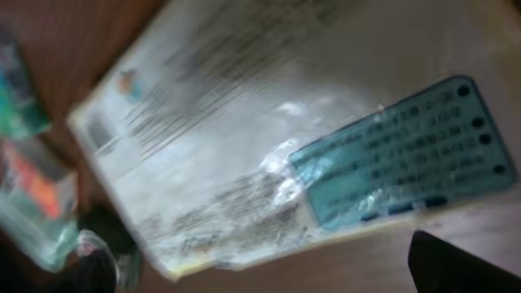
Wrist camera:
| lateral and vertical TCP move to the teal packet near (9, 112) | 0.20 metres left, then 0.01 metres up |
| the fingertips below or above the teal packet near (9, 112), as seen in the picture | below |
